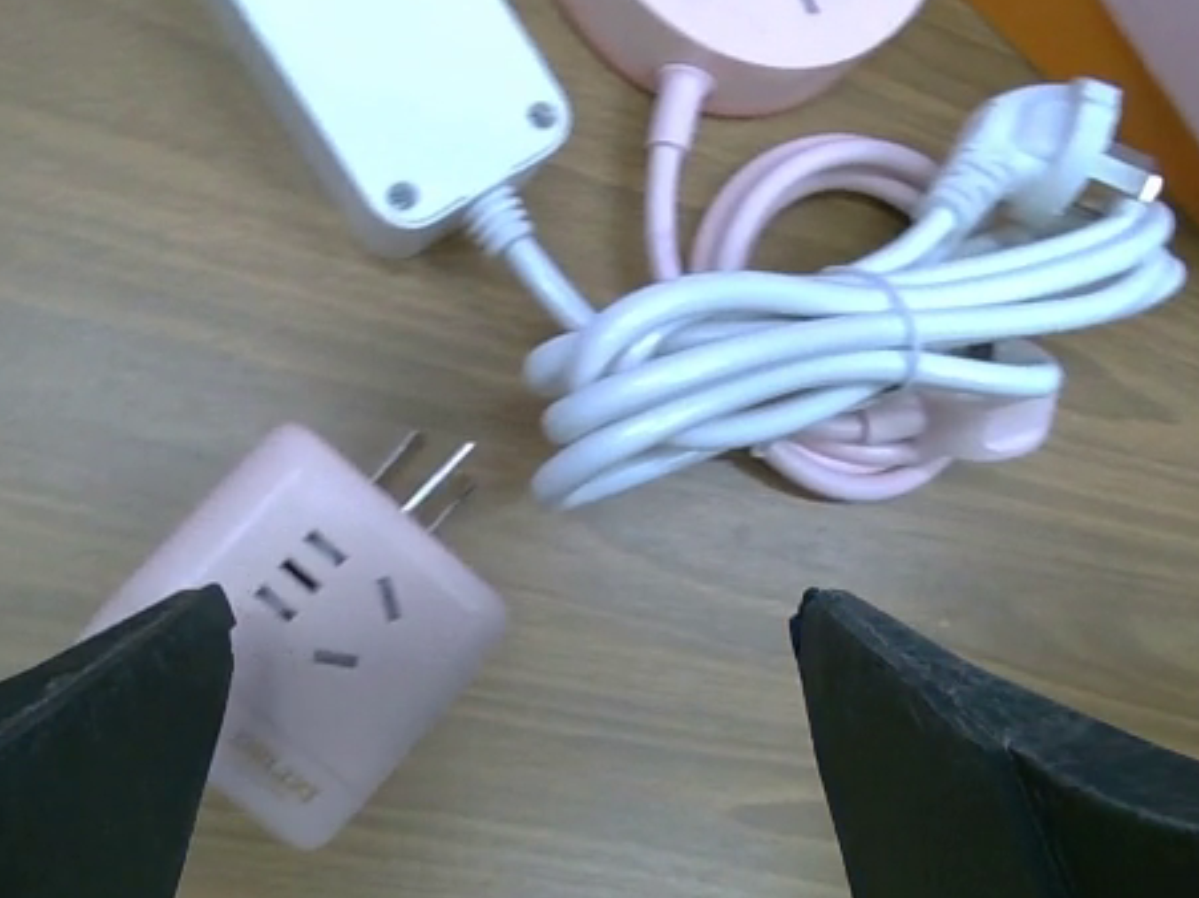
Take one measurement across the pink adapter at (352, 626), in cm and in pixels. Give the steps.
Real size: about 5.5 cm
Opposite edges: (216, 490), (440, 713)
Apparent size = sqrt((440 - 216)^2 + (713 - 490)^2) = 316 px
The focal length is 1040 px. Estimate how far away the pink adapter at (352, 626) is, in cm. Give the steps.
Depth = focal length * real size / apparent size = 1040 * 5.5 / 316 = 18.1 cm
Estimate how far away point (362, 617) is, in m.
0.182
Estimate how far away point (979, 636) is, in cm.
28.1
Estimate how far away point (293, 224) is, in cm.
23.6
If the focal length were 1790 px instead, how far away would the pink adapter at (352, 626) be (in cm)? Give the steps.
Depth = focal length * real size / apparent size = 1790 * 5.5 / 316 = 31.2 cm
